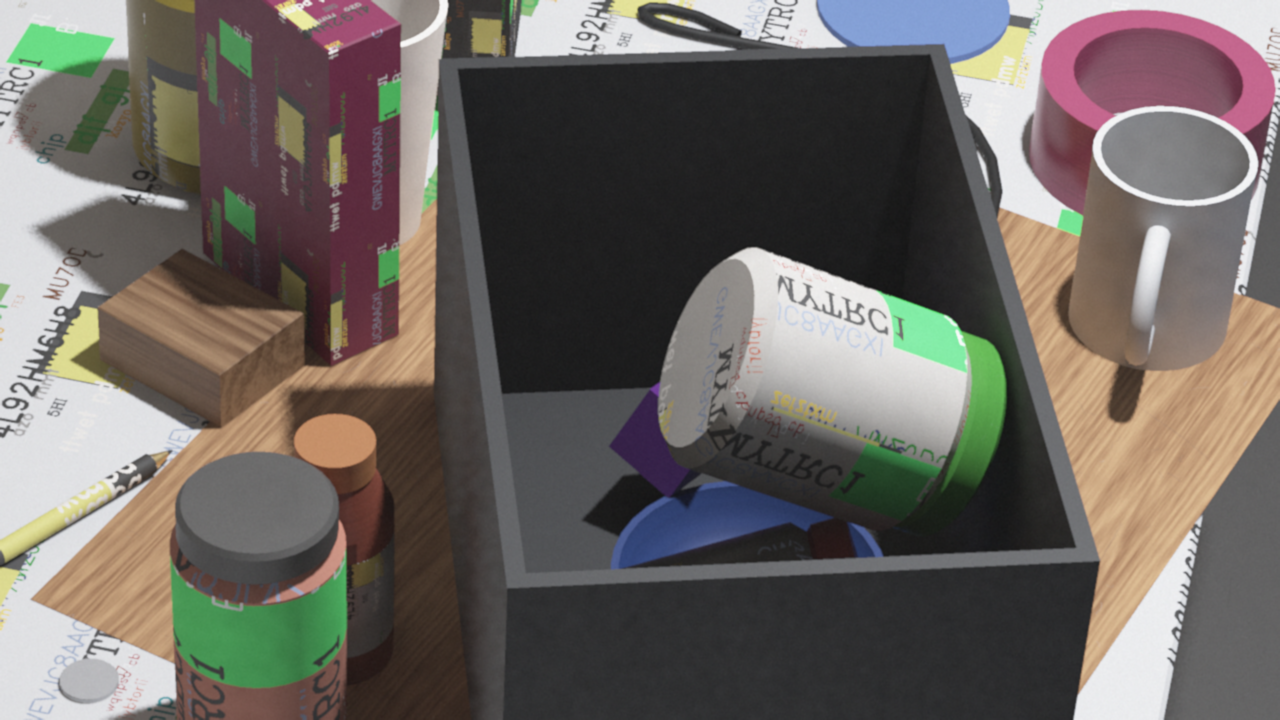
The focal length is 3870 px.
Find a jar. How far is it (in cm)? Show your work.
Position in the image: (830, 396)
Opposite edges: (671, 341), (995, 449)
Size in pixels = sqrt((995 - 671)^2 + (449 - 341)^2) = 342 px
Actual size: about 12.4 cm
Distance = focal length * actual size / size in pixels = 3870 * 12.4 / 342 = 140.3 cm
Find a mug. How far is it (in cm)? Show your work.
Position in the image: (1161, 237)
Opposite edges: (1142, 369), (1182, 108)
Size in pixels = sqrt((1182 - 1142)^2 + (369 - 108)^2) = 264 px
Actual size: about 11.7 cm
Distance = focal length * actual size / size in pixels = 3870 * 11.7 / 264 = 171.5 cm
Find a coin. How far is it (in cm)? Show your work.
Position in the image: (89, 680)
Opposite edges: (59, 680), (118, 680)
Size in pixels = 118 - 59 = 59 px
Actual size: about 2.2 cm
Distance = focal length * actual size / size in pixels = 3870 * 2.2 / 59 = 144.3 cm
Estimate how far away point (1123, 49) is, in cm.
176.3
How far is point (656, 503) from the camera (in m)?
1.522
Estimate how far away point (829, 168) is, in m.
1.552
